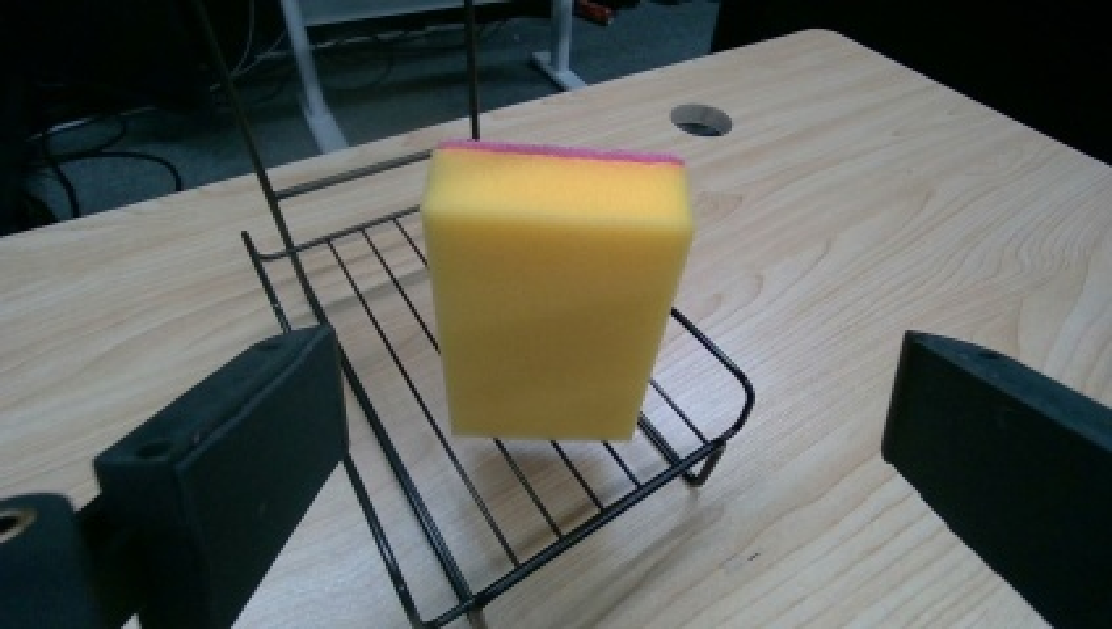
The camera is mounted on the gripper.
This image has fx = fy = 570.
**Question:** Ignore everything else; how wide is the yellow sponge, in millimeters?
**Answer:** 67

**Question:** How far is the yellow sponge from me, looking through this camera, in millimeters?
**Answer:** 145

